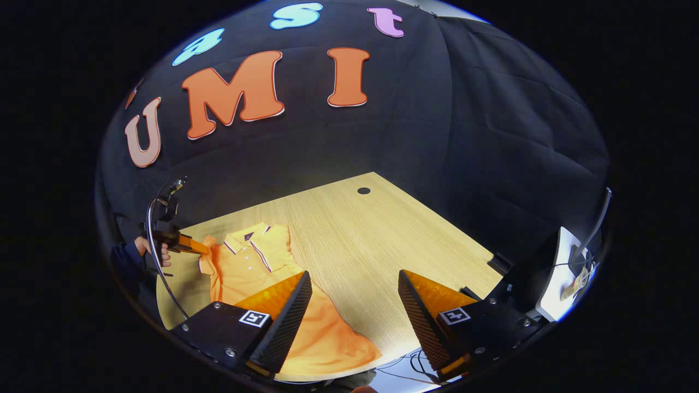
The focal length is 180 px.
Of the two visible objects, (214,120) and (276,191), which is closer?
(214,120)

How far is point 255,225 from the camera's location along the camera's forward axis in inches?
20.85

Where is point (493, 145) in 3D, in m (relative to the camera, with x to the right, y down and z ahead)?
(0.520, -0.230, 0.454)

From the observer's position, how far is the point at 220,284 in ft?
0.998

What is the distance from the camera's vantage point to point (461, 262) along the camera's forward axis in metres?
0.345

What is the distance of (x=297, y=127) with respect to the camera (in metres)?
0.529

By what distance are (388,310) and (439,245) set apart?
0.233m

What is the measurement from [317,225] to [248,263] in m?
0.248

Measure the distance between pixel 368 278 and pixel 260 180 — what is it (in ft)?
1.746

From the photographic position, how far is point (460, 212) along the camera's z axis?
0.703m

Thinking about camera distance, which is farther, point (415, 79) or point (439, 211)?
point (439, 211)

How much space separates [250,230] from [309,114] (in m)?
0.478

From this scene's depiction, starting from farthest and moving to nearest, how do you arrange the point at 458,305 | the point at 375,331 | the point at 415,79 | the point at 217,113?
the point at 415,79, the point at 217,113, the point at 375,331, the point at 458,305

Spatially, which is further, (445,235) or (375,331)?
(445,235)

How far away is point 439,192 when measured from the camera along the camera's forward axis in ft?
2.552

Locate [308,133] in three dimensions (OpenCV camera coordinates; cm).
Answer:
(-14.5, -26.8, 56.2)

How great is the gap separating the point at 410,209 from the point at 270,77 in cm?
66.4

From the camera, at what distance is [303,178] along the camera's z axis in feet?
2.236

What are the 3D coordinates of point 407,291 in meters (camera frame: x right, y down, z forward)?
(0.043, 0.076, 0.111)

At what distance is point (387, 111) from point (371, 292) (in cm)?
69.4

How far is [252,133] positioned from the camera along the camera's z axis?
0.472 meters

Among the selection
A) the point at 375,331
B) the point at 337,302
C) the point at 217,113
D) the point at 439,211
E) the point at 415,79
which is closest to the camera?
the point at 375,331

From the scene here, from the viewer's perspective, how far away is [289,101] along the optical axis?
452 millimetres
